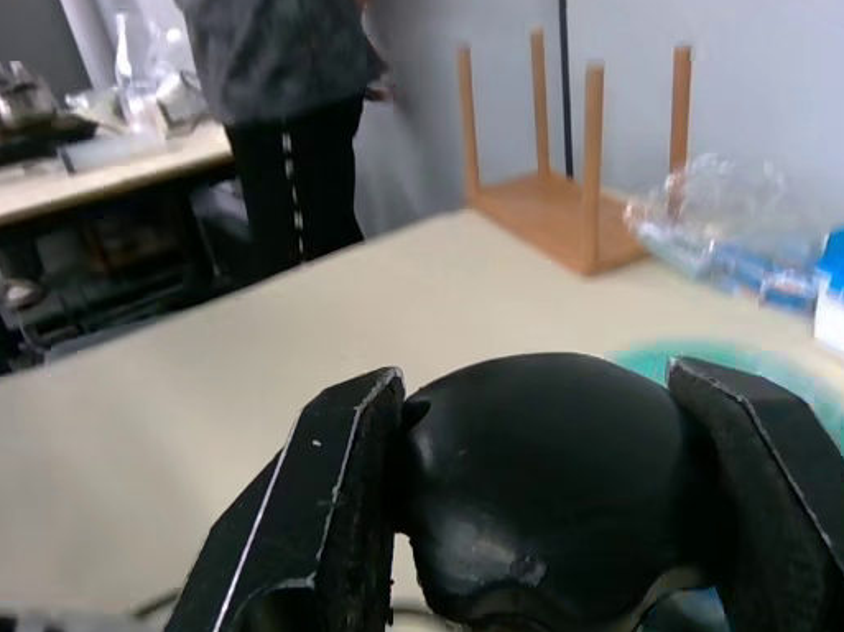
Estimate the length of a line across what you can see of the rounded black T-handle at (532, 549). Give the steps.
Real size ≈ 3.6 cm
Edge pixels: (413, 549), (723, 549)
Apparent size = 723 - 413 = 310 px
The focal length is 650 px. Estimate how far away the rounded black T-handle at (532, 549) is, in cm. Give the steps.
Depth = focal length · real size / apparent size = 650 · 3.6 / 310 = 7.5 cm
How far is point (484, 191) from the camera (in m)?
0.947
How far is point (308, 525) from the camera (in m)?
0.062
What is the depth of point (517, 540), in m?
0.070
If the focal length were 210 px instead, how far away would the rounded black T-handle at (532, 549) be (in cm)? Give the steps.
Depth = focal length · real size / apparent size = 210 · 3.6 / 310 = 2.4 cm
